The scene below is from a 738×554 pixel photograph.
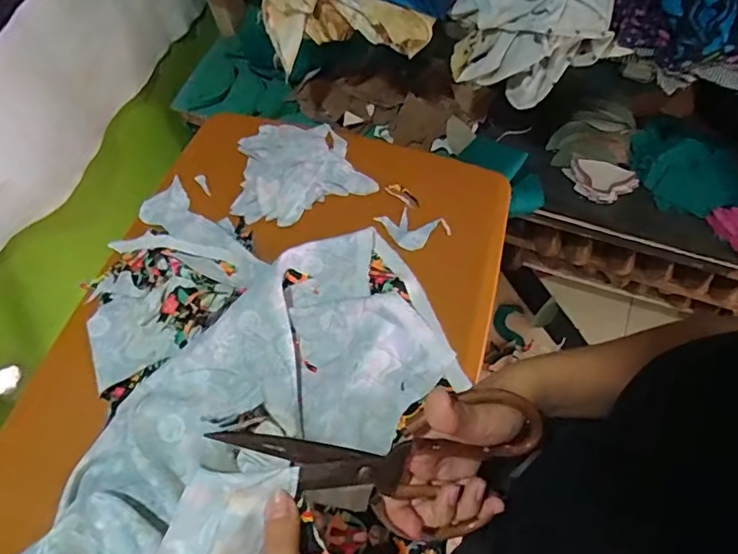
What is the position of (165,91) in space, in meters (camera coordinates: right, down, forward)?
(-0.387, -0.357, 1.037)

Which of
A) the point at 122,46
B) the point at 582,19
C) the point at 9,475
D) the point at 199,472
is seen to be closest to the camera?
the point at 199,472

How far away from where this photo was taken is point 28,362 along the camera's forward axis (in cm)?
97.1

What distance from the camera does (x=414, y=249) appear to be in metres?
0.688

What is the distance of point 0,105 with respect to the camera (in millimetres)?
730

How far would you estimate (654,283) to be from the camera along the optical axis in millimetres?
1016

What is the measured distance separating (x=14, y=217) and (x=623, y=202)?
923mm

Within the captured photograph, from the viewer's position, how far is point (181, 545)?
0.981ft

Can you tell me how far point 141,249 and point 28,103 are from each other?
0.951 feet

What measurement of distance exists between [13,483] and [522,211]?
782 mm

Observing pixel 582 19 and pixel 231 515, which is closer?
pixel 231 515

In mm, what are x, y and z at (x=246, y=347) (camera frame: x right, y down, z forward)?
(-136, 79, 614)

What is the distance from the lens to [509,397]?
1.042 ft

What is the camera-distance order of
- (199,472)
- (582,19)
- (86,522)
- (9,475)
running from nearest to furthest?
(199,472) < (86,522) < (582,19) < (9,475)

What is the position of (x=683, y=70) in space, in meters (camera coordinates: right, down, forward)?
(0.376, -0.247, 0.589)

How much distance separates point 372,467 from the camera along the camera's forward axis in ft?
1.040

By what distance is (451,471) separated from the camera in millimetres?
364

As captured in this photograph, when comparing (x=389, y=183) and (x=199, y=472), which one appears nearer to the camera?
(x=199, y=472)

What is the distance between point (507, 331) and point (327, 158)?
808mm

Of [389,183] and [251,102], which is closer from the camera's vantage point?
[389,183]

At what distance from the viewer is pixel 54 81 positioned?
0.820 meters

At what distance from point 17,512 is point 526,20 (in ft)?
2.830

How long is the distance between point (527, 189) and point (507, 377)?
0.532 metres
